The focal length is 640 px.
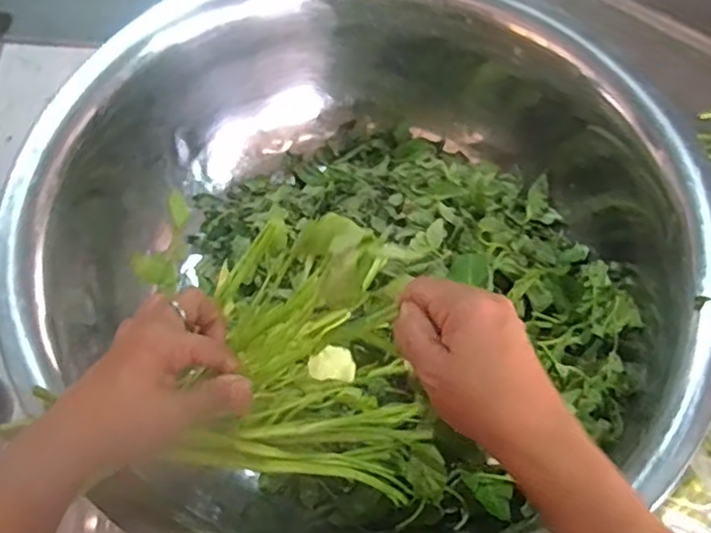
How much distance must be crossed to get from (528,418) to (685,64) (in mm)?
697

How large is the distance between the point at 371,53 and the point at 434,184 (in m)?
0.154

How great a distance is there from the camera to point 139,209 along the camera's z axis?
0.642 meters

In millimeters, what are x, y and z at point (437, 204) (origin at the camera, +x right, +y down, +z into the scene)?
(76, -53, 603)

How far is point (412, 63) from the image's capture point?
2.230ft

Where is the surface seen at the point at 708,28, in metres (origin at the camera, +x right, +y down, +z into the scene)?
(0.434, -0.285, 0.824)

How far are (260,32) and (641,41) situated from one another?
1.673 ft

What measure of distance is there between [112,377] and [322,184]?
395mm

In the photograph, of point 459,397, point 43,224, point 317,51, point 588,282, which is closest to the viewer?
point 459,397

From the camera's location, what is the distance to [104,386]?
1.134 feet

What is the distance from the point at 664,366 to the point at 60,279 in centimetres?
52.9

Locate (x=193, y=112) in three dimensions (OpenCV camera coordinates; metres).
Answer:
(-0.160, -0.147, 0.657)

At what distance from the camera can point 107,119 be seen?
1.933ft

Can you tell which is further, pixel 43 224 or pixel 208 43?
pixel 208 43

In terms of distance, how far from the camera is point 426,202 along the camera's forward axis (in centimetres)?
60.5

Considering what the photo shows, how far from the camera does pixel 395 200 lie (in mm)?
614

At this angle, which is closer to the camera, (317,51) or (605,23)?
(317,51)

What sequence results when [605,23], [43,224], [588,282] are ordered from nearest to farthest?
[43,224] → [588,282] → [605,23]

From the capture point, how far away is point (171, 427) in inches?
14.20

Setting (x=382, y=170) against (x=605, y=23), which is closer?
(x=382, y=170)

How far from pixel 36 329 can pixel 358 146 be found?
389mm

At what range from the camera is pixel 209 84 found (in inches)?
25.31

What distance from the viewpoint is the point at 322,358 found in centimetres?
45.5
